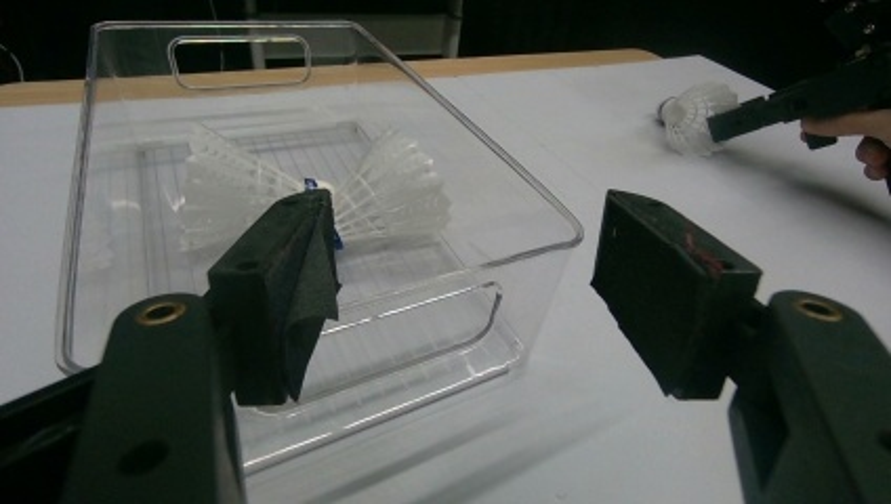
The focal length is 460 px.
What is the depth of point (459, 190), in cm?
24.3
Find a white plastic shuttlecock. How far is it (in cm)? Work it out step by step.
Position in the image: (709, 99)
Endpoints: (691, 87), (713, 151)
Apparent span = sqrt((713 - 691)^2 + (151 - 87)^2) = 68 px
Real span ≈ 6.0 cm
Depth = focal length * real span / apparent span = 460 * 6.0 / 68 = 40.6 cm
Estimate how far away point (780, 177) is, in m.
0.40
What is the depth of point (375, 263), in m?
0.25
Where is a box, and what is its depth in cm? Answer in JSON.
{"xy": [444, 299], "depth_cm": 14.6}
